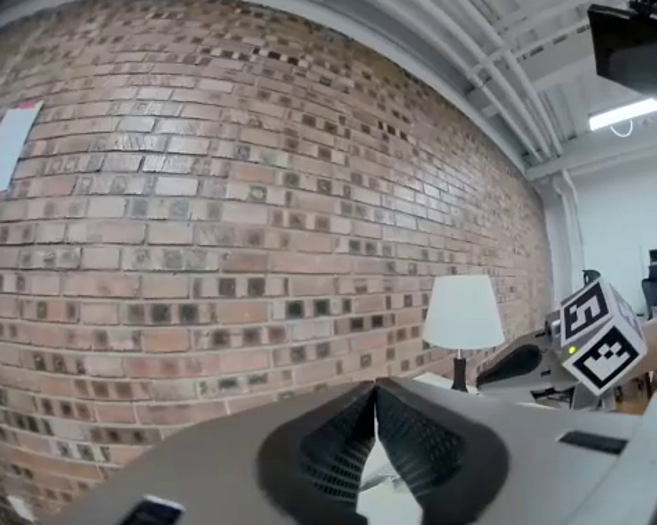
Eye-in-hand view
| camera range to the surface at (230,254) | 50 cm |
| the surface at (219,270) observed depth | 48 cm |
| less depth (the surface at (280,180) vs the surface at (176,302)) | the surface at (176,302) |
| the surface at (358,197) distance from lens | 67 cm |
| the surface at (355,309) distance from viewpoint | 61 cm |
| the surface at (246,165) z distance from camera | 53 cm |
